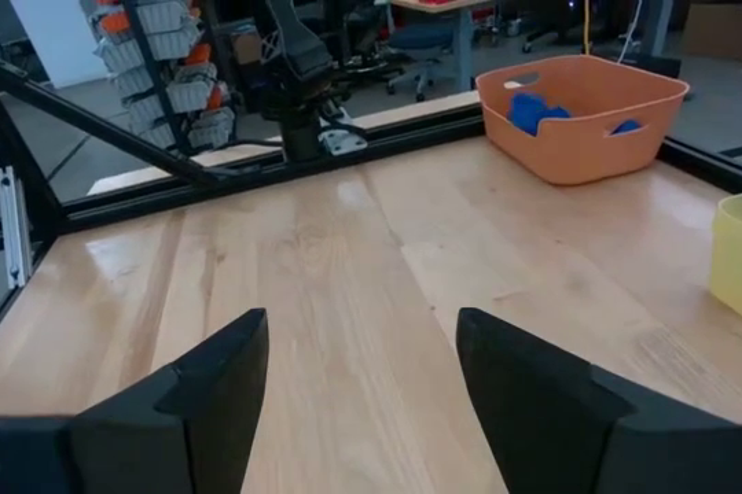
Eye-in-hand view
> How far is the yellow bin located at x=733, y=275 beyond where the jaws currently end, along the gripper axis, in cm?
Approximately 16.8 cm.
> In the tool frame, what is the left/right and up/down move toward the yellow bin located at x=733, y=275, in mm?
259 mm to the right and 60 mm down.
